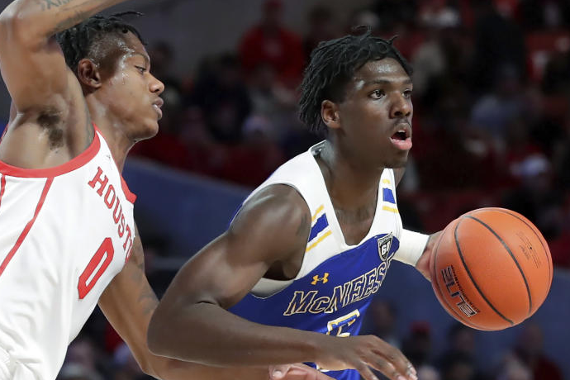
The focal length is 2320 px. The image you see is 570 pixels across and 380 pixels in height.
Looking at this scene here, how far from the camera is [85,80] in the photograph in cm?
706

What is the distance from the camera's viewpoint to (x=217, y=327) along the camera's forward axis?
612 centimetres

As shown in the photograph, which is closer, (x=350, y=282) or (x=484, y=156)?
(x=350, y=282)

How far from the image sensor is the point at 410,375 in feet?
18.3

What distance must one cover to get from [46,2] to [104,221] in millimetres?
737

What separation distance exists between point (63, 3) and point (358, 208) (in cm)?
158

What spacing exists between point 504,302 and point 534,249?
272 millimetres

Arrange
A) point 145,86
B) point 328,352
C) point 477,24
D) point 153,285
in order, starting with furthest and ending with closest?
point 477,24
point 153,285
point 145,86
point 328,352

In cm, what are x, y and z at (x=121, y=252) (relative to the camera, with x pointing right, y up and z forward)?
(-48, -18, 674)

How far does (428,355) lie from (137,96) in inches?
401

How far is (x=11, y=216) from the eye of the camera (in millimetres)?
6202

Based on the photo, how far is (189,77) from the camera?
24810 millimetres

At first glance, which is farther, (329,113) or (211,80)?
(211,80)

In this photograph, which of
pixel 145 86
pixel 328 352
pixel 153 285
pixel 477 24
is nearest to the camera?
pixel 328 352

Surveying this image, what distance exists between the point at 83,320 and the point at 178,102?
49.6 ft

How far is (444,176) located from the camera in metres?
19.8

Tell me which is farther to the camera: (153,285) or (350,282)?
(153,285)

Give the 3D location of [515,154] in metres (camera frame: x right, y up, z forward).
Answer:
(1.99, 0.30, 20.09)

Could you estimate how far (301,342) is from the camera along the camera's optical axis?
5960mm

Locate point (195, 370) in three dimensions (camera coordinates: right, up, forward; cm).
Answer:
(-28, -57, 731)

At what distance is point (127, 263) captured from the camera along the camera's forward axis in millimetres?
7438

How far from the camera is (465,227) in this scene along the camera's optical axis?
7716 millimetres

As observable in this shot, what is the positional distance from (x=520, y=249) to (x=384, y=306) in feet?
32.0
